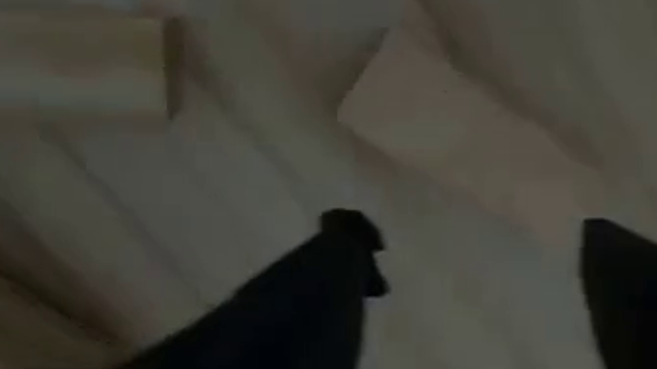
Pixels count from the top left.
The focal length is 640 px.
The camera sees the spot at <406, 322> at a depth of 195 millimetres.
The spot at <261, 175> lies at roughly 177 millimetres from the camera.
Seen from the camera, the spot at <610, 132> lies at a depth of 169 millimetres.
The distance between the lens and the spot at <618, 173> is 174 millimetres.
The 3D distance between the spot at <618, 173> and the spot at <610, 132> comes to 13 millimetres.
